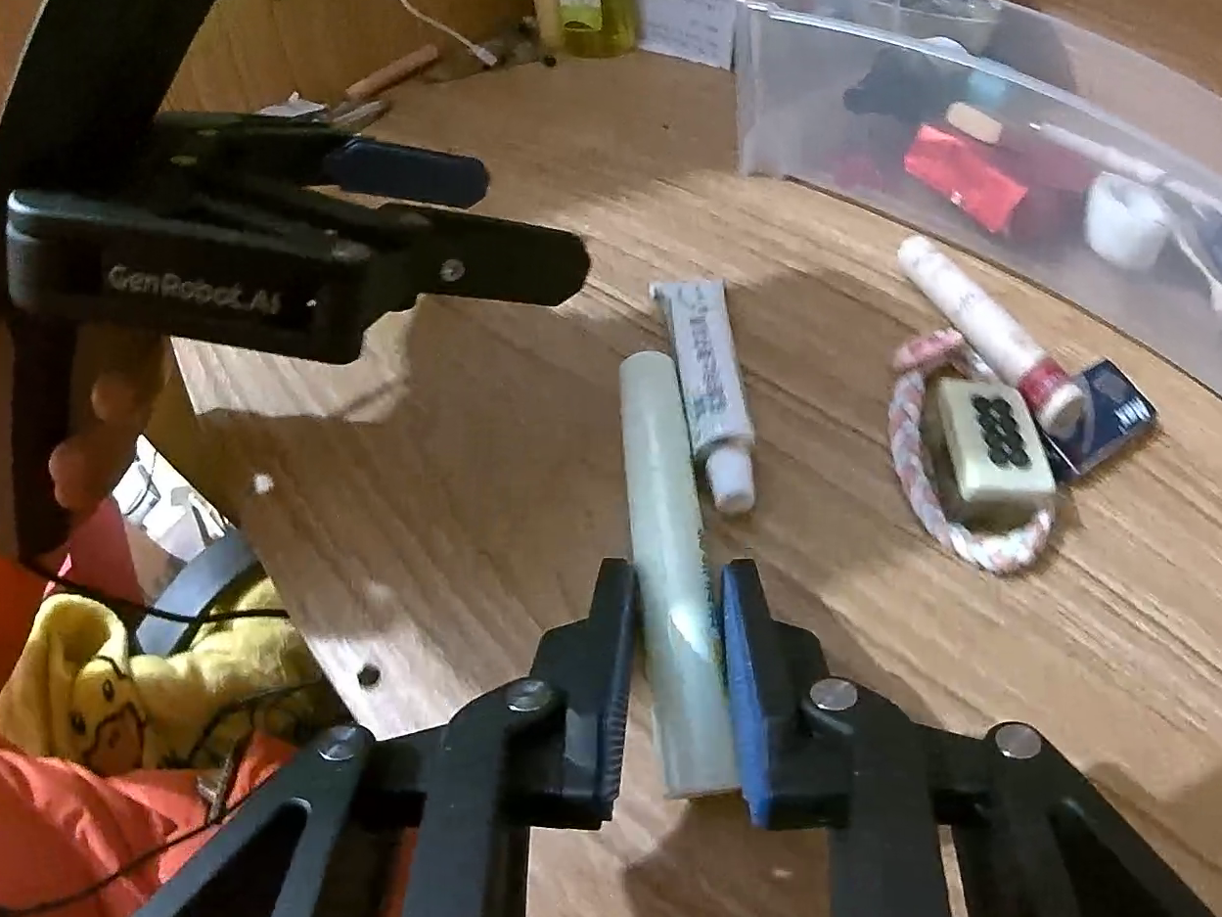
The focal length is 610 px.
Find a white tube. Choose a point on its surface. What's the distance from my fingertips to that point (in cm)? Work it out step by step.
Where the fingertips would meet: pixel (675, 598), depth ≈ 12.9 cm
White tube: pixel (710, 379), depth ≈ 14.9 cm
Ahead = object depth - fingertip depth = 14.9 - 12.9 = 2.0 cm
Right of the fingertips ≈ 0.9 cm
Down from the fingertips ≈ -4.9 cm
Total distance = √(ahead² + right² + down²) = √(2.0² + 0.9² + (-4.9)²) = 5.4 cm
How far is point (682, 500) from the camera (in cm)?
12.8
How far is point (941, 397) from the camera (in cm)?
13.9
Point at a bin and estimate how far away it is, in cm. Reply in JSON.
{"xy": [1055, 172], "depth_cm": 15.3}
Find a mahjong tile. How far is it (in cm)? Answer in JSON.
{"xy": [986, 437], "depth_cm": 12.9}
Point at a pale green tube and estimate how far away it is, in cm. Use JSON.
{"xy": [671, 525], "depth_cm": 12.4}
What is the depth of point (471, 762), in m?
0.062
